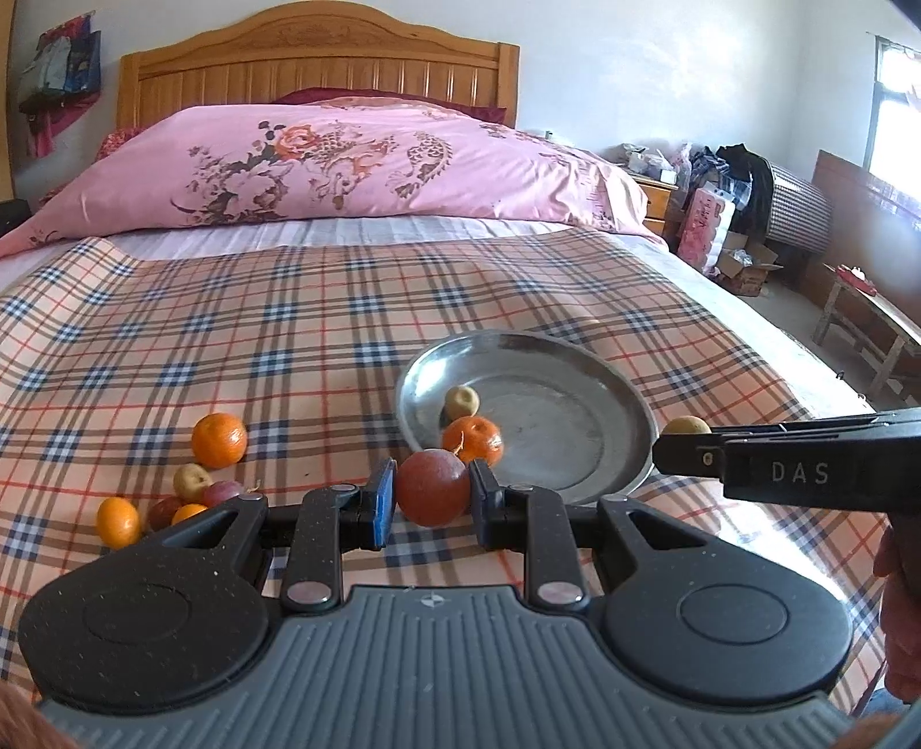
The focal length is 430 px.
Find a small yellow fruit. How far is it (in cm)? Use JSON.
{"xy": [461, 401], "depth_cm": 33.0}
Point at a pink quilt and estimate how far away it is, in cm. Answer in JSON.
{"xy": [340, 157], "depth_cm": 78.0}
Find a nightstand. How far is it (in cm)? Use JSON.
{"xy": [657, 190], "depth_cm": 191.8}
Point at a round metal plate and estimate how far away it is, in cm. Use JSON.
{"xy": [580, 432], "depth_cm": 34.3}
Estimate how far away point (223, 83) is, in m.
1.455
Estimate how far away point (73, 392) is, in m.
0.312
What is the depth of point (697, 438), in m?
0.144
